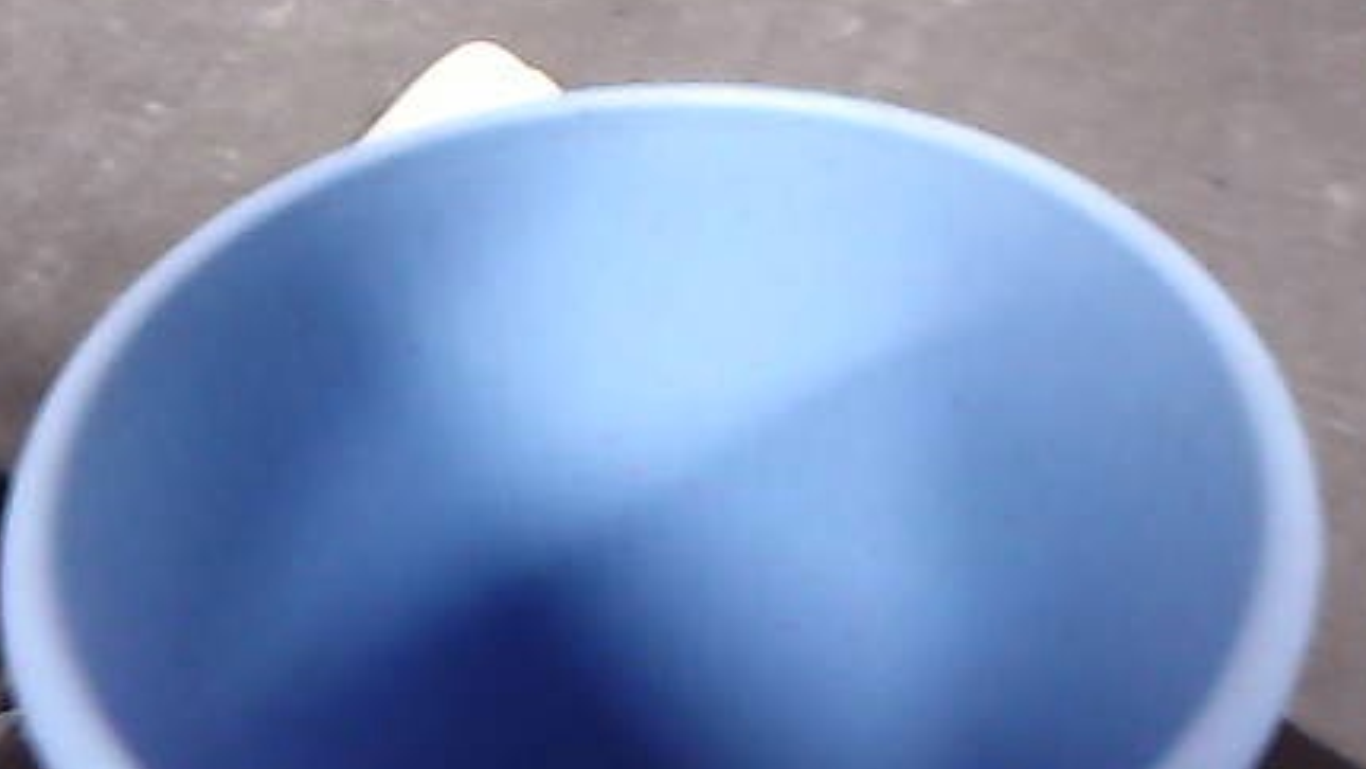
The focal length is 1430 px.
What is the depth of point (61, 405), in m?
0.08
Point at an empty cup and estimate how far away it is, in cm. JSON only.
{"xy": [652, 554], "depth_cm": 13.1}
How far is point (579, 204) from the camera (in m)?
0.11
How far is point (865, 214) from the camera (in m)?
0.11
